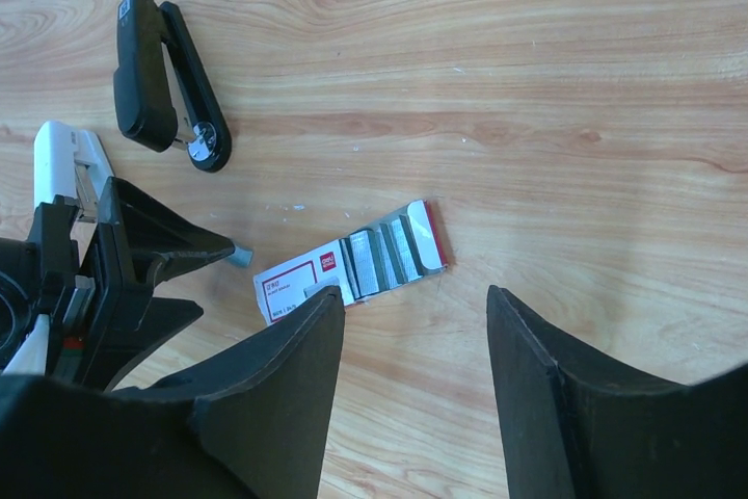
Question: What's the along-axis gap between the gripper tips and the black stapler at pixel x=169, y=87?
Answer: 20.5 centimetres

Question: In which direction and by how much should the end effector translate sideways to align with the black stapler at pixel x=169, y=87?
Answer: 16.8 centimetres to the left

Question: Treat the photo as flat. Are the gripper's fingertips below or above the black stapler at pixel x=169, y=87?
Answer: below

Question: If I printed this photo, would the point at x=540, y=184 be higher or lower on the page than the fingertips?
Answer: higher

